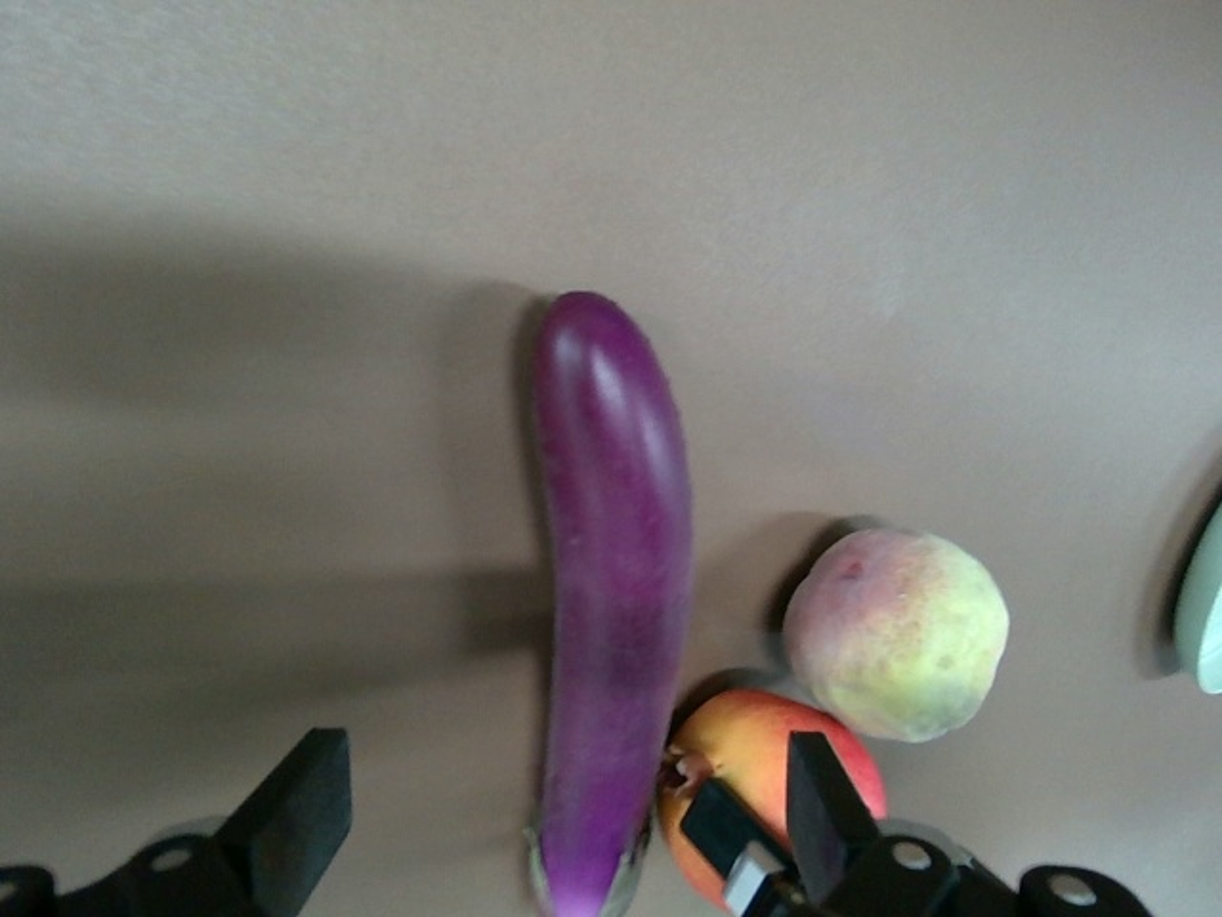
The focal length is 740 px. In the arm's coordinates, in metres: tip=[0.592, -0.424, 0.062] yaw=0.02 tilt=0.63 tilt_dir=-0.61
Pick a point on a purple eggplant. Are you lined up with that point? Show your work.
Purple eggplant: at (617, 486)
Where the gripper would land, going straight down: (462, 594)
Error right in the picture ≈ 0.035 m
Error up in the picture ≈ 0.040 m
Picture right, in the arm's axes = (cos(yaw), sin(yaw)) = (cos(0.02), sin(0.02)) = (1.000, 0.020)
Picture up, in the arm's axes = (-sin(yaw), cos(yaw)) = (-0.020, 1.000)
Move = error right · picture right + error up · picture up = 0.035 · (1.000, 0.020) + 0.040 · (-0.020, 1.000) = (0.034, 0.041) m
Target = tip + move = (0.592, -0.424) + (0.034, 0.041) = (0.626, -0.383) m
Distance to move = √(0.034² + 0.041²) = 0.053 m
Lined up (within 0.02 m)? 0.053 ≥ 0.02, so no
